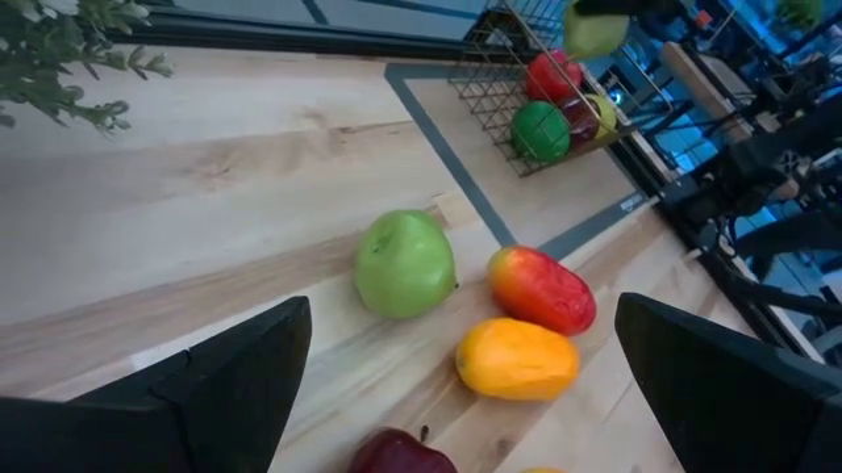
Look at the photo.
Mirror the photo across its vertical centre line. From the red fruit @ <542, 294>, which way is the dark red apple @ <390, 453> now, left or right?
Right
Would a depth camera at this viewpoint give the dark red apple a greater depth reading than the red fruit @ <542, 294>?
No
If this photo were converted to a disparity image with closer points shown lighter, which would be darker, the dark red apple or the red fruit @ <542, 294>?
The red fruit
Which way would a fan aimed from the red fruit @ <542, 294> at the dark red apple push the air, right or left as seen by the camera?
Left
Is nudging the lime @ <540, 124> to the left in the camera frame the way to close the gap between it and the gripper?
Yes
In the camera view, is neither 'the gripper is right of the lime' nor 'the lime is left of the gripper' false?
No
